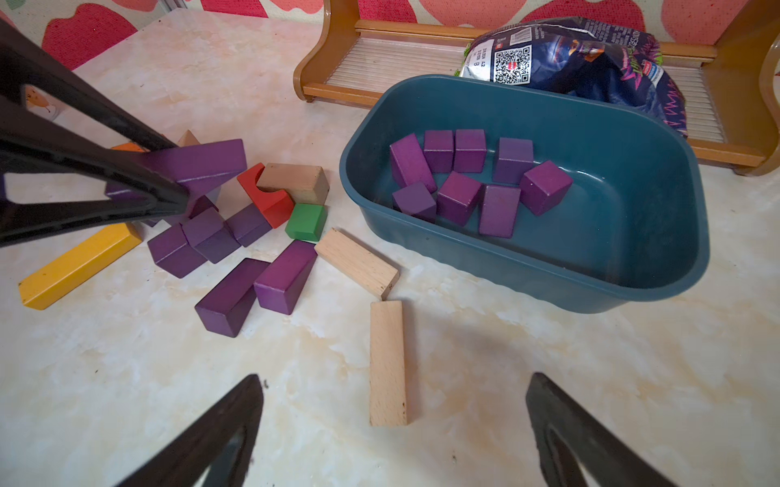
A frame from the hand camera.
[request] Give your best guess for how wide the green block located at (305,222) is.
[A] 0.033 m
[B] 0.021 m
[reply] A
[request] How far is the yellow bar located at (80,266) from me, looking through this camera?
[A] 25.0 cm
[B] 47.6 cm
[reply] A
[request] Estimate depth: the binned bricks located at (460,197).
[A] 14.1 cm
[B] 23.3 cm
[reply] B
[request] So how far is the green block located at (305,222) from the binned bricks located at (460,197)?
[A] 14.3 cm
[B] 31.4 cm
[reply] A
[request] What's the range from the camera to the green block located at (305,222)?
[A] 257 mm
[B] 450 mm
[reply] A
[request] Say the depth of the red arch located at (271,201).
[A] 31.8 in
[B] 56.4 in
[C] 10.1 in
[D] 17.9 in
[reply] C
